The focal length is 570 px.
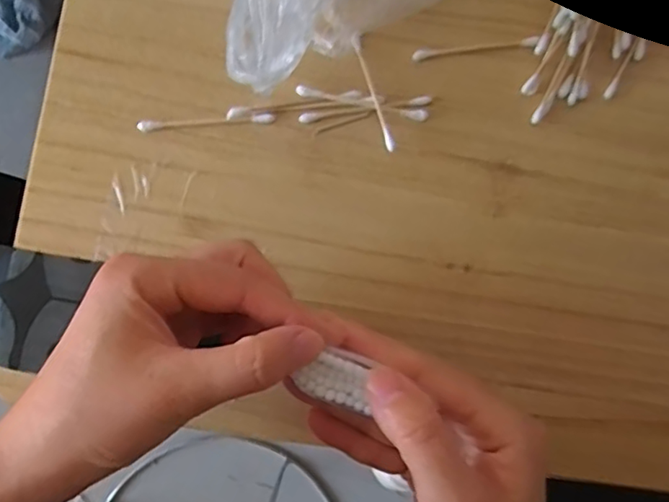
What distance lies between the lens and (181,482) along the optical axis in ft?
2.59

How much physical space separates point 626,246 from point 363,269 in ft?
0.46

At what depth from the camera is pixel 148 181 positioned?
308 mm

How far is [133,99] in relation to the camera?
0.31 meters

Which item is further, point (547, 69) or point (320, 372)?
point (547, 69)

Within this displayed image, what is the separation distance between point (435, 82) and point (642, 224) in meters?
0.14

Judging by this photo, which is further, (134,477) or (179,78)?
(134,477)

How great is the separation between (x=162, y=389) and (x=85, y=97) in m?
0.19

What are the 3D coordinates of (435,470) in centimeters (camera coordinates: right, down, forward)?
(3.5, 7.5, 19.7)

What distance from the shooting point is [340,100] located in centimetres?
31.3

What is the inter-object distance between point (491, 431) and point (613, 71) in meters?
0.22

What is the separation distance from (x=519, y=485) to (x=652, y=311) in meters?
0.15

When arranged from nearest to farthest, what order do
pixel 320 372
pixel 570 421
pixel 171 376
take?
pixel 171 376
pixel 320 372
pixel 570 421

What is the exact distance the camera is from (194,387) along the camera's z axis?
199mm

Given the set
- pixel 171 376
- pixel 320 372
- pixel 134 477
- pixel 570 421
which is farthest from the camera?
pixel 134 477

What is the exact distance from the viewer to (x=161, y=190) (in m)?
0.31

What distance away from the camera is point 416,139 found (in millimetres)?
313

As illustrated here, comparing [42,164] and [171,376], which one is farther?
[42,164]

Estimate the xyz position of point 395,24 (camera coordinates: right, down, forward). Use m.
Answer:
(0.034, -0.125, 0.317)

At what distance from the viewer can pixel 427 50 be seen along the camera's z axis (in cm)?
31.7

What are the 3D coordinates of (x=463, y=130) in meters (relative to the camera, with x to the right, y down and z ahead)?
(0.071, -0.066, 0.315)

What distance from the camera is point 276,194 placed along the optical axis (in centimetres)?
30.7

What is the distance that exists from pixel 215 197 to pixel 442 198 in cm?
12.2
